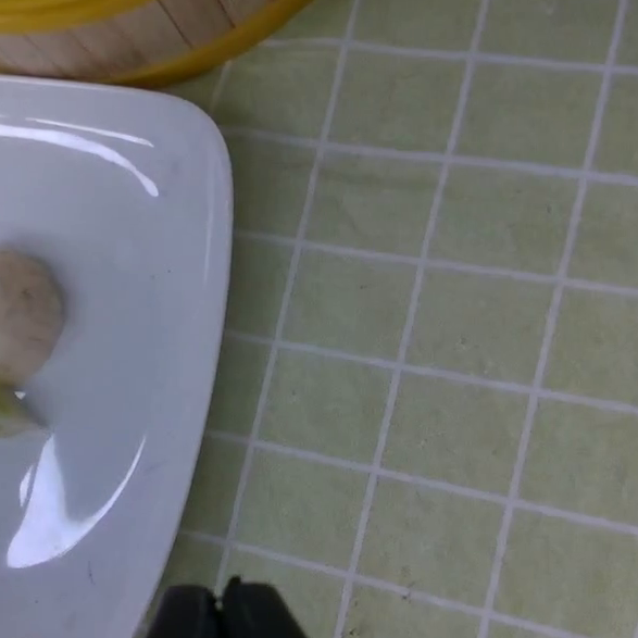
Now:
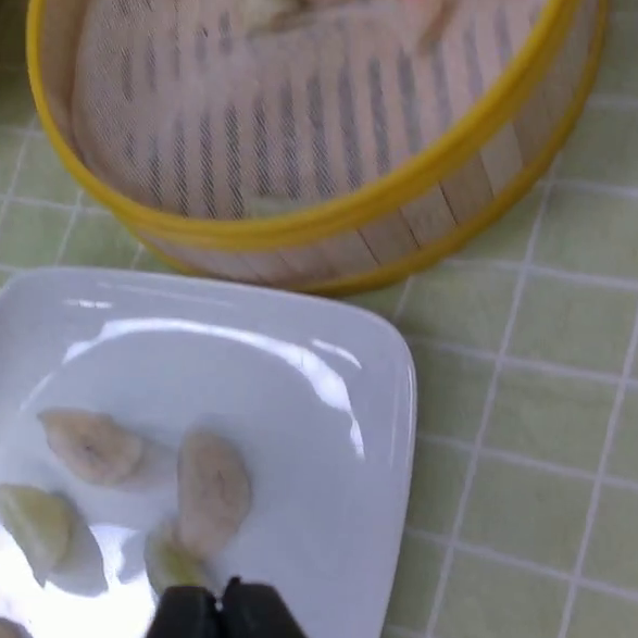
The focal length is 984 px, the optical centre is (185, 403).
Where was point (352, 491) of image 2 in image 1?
[171, 297]
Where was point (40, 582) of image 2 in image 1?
out of view
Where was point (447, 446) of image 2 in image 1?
[268, 242]
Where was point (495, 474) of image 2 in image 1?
[318, 267]
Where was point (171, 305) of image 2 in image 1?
out of view
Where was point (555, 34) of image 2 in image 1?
out of view
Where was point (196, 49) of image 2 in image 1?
out of view
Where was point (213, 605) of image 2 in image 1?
on the gripper
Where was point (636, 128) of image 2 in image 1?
out of view
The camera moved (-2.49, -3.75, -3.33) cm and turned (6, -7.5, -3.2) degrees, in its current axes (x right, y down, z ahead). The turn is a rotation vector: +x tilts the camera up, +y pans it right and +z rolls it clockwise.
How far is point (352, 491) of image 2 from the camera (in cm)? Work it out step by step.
Match in image 1: (171, 297)
Lens distortion: small
With the camera's turn undone = (171, 297) rotated by (-6, 7.5, 3.2) degrees = (303, 403)
Parallax in y = 403 − 491 = -88 px
Pixels from centre = 403 − 403 = 0 px
Depth = (focal length × move down − pixels from centre × move ahead) ÷ parallax = (984 × (-3.75) − 0 × (-3.33)) ÷ (-88) = (-3690 − 0) ÷ (-88) = -3690 ÷ (-88) = 41.9 cm
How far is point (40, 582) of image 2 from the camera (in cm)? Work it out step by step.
Match in image 1: out of view, so can't triangulate
Depth by eye ≈ 46.1 cm
